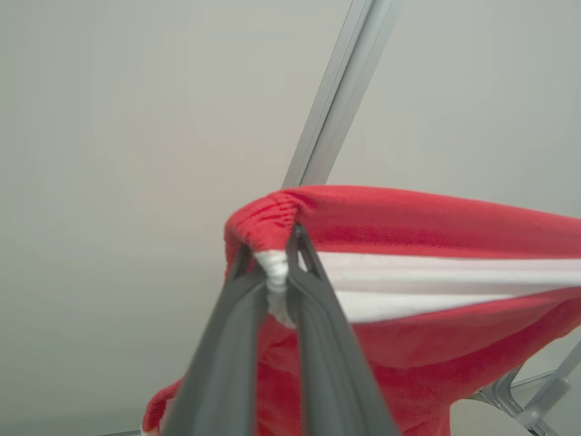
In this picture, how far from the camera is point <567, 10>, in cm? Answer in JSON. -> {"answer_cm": 47.6}
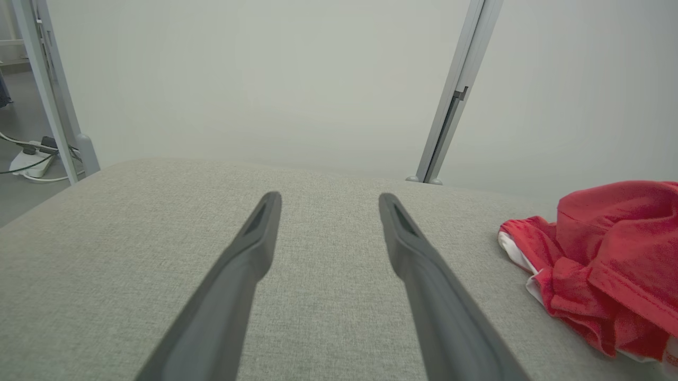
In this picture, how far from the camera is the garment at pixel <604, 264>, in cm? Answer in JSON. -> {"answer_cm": 19.2}
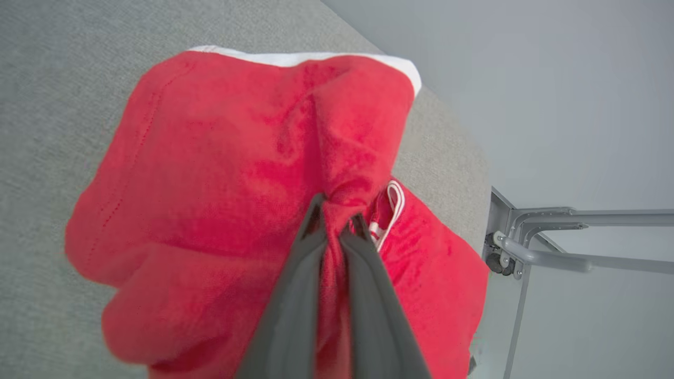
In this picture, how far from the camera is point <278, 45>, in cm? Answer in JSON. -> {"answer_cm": 22.4}
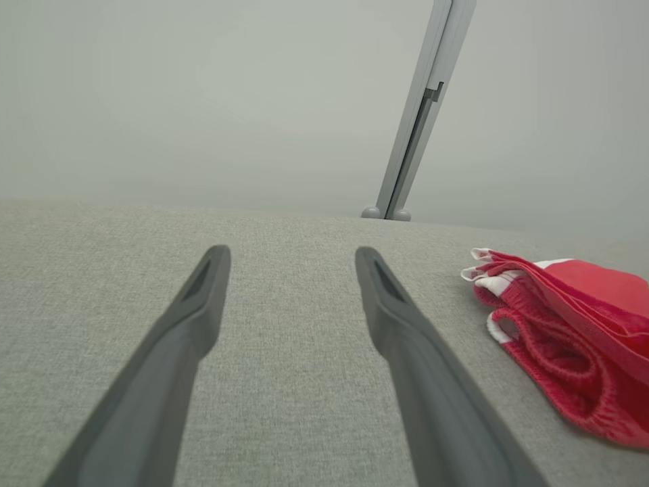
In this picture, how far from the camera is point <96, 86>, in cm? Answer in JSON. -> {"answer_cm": 52.1}
